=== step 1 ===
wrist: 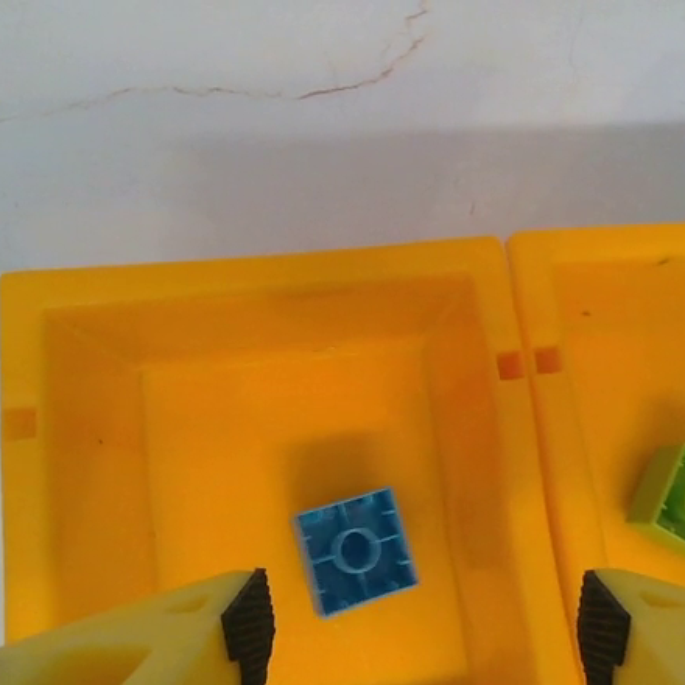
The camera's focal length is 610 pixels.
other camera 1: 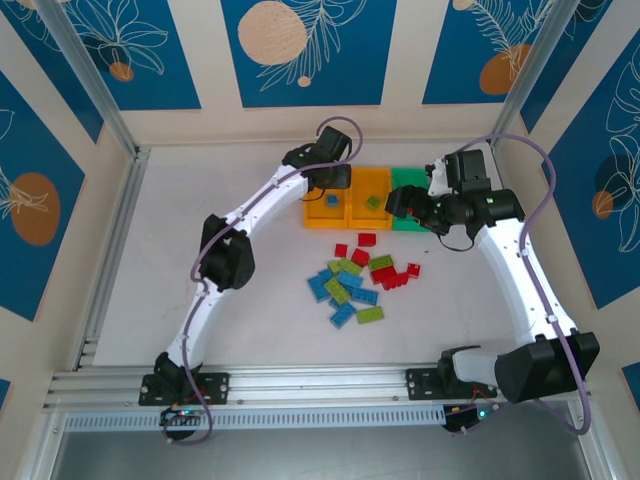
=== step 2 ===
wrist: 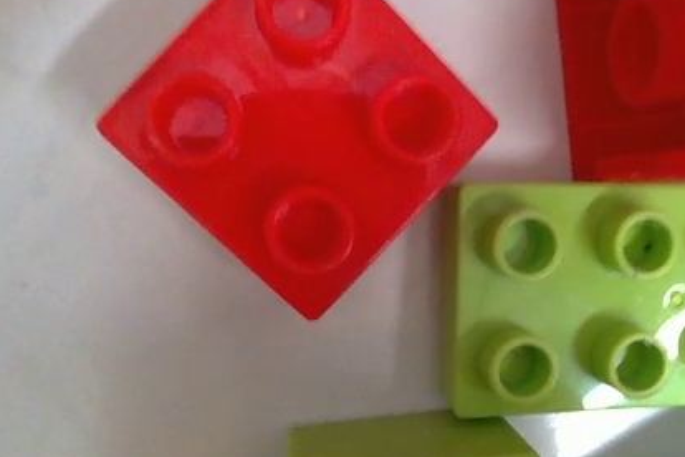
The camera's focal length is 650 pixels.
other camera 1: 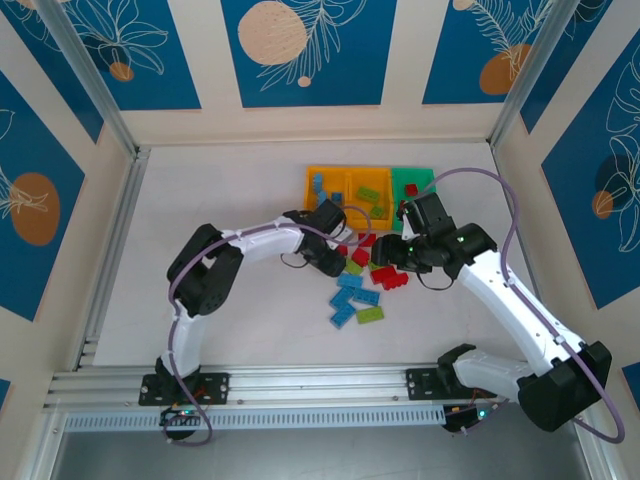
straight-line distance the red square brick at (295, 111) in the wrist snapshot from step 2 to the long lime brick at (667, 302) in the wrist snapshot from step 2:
0.06 m.
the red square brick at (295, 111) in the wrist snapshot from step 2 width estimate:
0.03 m.
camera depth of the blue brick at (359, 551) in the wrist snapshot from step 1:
0.19 m.
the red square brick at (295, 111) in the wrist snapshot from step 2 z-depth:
0.07 m.
